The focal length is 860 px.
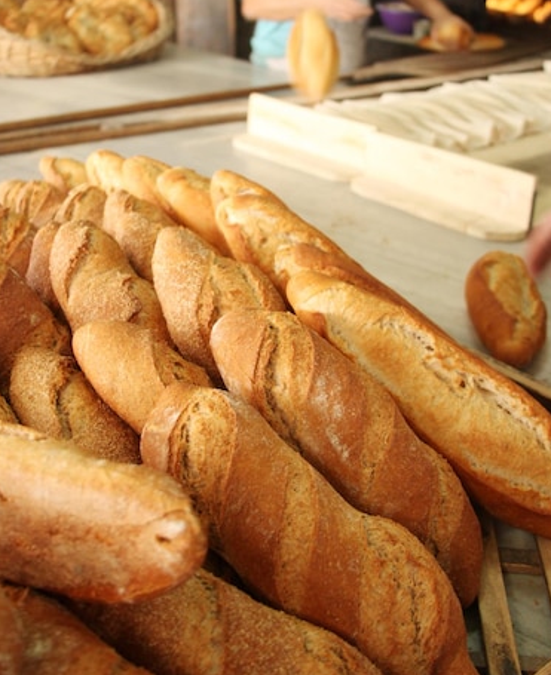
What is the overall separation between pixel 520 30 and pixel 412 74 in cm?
232

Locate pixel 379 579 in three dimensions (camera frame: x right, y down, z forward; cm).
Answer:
(9, 22, 76)

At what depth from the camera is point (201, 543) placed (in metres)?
0.57

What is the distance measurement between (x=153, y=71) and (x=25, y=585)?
10.6ft

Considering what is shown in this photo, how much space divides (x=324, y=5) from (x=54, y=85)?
3.99 feet

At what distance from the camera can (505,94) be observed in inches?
106

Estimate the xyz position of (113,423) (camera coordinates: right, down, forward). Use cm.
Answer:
(-17, 9, 88)

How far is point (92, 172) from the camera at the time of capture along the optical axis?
5.21ft

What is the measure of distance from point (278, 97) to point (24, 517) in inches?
105

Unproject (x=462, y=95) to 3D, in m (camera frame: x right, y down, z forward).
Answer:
(0.56, -0.73, 2.65)

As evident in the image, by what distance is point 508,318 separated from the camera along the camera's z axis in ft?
4.60

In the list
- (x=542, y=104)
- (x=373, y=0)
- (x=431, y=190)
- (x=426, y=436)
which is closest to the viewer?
(x=426, y=436)

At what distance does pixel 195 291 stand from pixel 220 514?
0.35 m

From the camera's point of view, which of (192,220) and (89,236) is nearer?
(89,236)

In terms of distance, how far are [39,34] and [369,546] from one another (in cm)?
321

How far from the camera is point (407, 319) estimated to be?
40.3 inches

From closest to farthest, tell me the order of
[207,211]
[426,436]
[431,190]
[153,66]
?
[426,436]
[207,211]
[431,190]
[153,66]

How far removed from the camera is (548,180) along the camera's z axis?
7.20ft

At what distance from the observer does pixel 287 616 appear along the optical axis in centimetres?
70

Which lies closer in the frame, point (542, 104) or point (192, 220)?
point (192, 220)

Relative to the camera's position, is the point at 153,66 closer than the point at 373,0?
Yes

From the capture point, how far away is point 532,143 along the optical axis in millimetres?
2454

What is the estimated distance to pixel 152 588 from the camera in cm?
58
